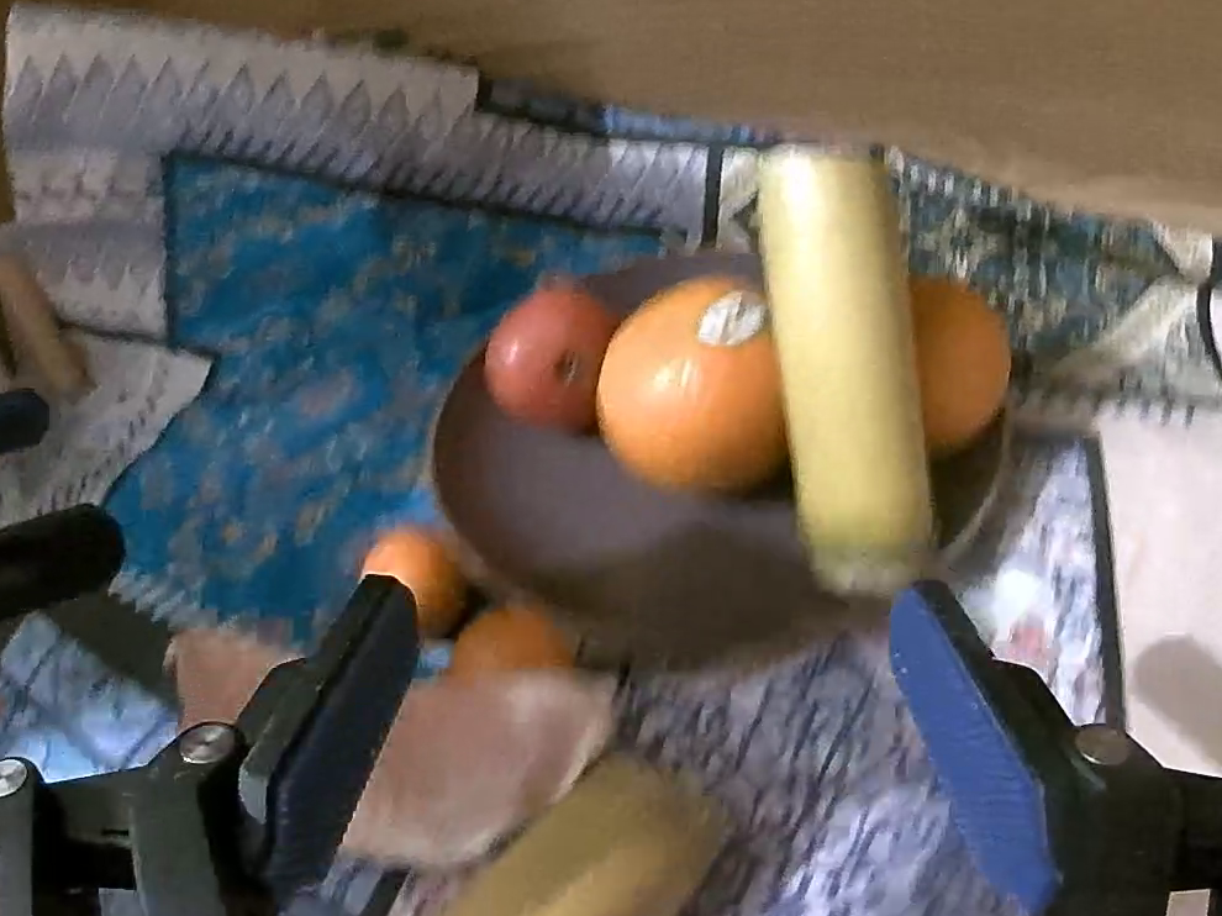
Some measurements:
A lid slides in horizontally and hides the wooden handle only after hiding the pale yellow cylinder-shaped fruit at 846,373. From which side of the image does it enter: right or left?
Right
Which side of the image, left or right, is nearer to the wooden handle?
Left
Which side of the pale yellow cylinder-shaped fruit at 846,373, right or left from the camera's view, is farther from the red apple for a hand to reach in?
Right
If the pale yellow cylinder-shaped fruit at 846,373 gets picked up only if it is not closer to the camera than the wooden handle, does the pale yellow cylinder-shaped fruit at 846,373 get picked up?
No
Would a stick that only spans the distance from the camera to the wooden handle be long enough to touch the pale yellow cylinder-shaped fruit at 846,373 from the camera?
Yes
